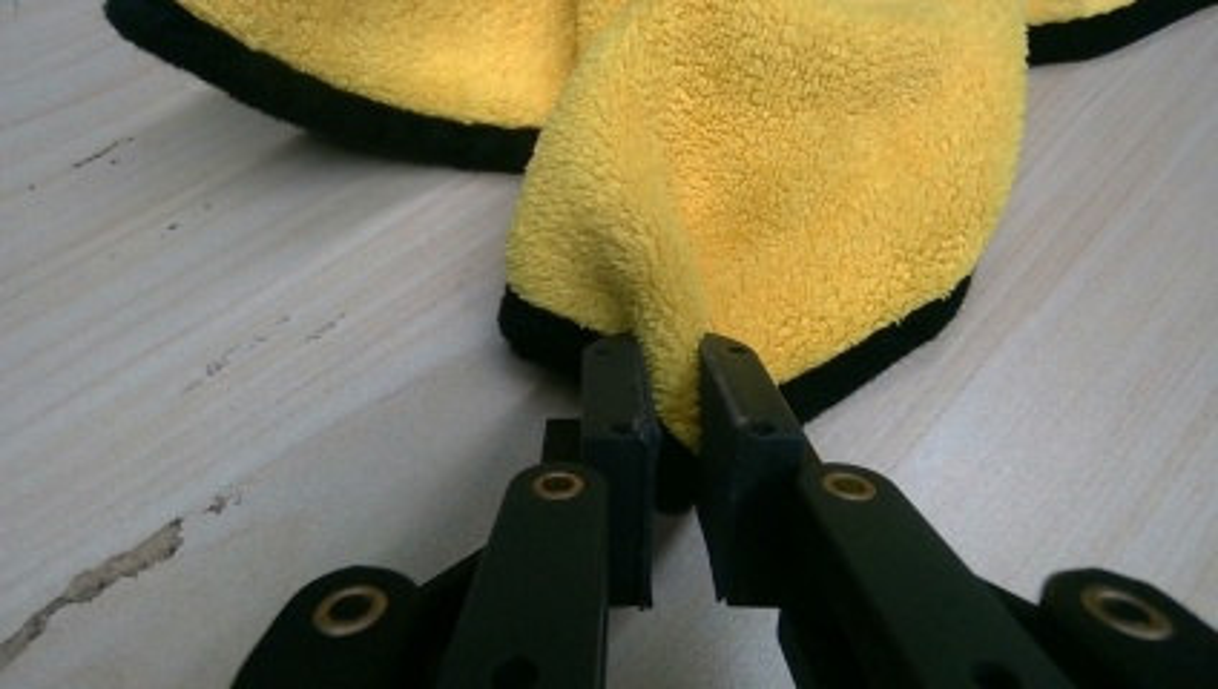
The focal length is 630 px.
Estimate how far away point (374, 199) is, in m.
0.132
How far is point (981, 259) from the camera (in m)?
0.140
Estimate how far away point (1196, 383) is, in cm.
13.1
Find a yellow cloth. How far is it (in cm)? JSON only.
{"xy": [771, 167], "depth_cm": 10.4}
